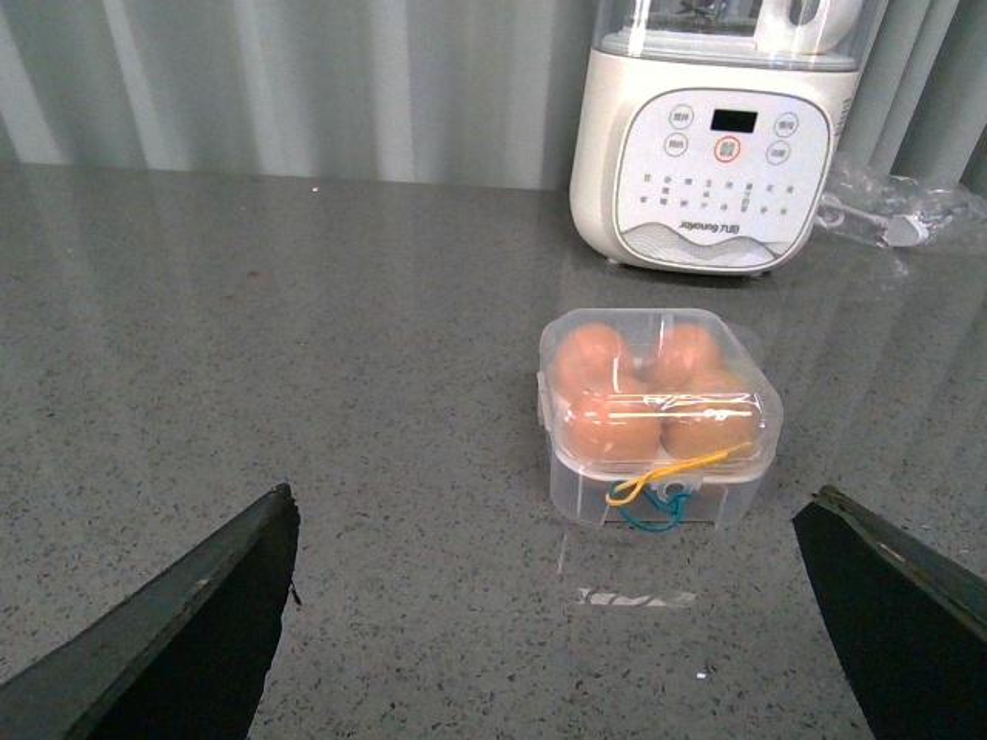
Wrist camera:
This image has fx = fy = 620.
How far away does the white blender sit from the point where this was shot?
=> Approximately 0.445 m
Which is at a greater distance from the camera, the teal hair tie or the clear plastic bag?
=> The clear plastic bag
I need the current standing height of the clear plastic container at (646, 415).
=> Approximately 0.066 m
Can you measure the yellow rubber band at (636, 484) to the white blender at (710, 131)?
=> Approximately 0.308 m
